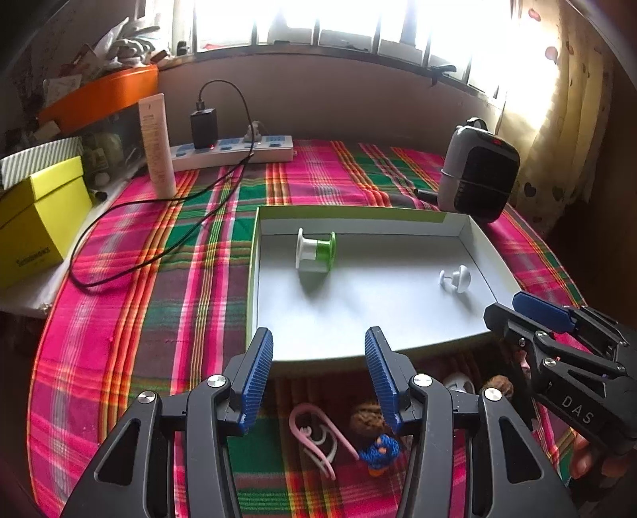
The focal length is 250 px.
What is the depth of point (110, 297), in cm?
17.2
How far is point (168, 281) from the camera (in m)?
0.193
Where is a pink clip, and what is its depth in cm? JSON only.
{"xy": [303, 436], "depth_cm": 11.3}
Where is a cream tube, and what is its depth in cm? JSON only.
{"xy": [153, 124], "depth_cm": 20.8}
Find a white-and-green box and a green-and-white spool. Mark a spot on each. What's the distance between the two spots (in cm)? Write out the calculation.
White-and-green box: at (392, 254), depth: about 23.8 cm
Green-and-white spool: at (317, 250), depth: about 19.1 cm
Offset in the image plane: about 7.5 cm
Depth offset = 23.8 - 19.1 = 4.7 cm
Total distance = sqrt(offset in the image plane^2 + depth offset^2) = sqrt(7.5^2 + 4.7^2) = 8.9 cm
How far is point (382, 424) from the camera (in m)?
0.115
